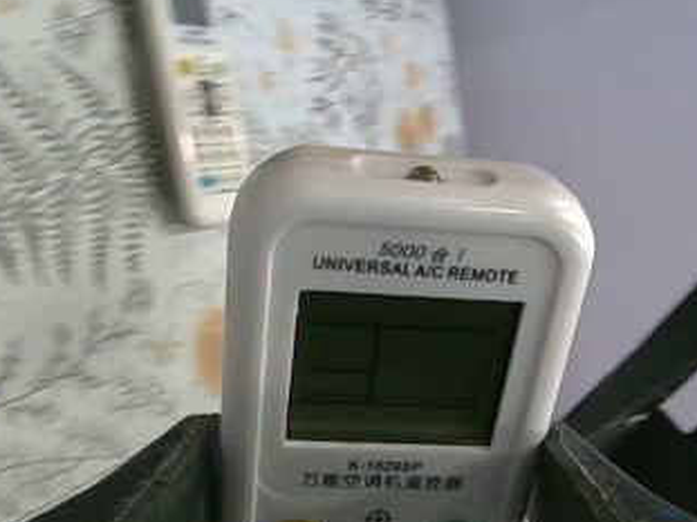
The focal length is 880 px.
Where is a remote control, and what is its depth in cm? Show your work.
Location: (384, 460)
Edges: (222, 473), (529, 491)
Apparent size = sqrt((529 - 222)^2 + (491 - 473)^2) = 308 px
True size ≈ 4.7 cm
Depth = focal length * true size / apparent size = 880 * 4.7 / 308 = 13.4 cm
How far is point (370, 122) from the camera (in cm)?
61.1
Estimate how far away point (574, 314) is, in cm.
12.2
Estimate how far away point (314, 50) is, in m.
0.552
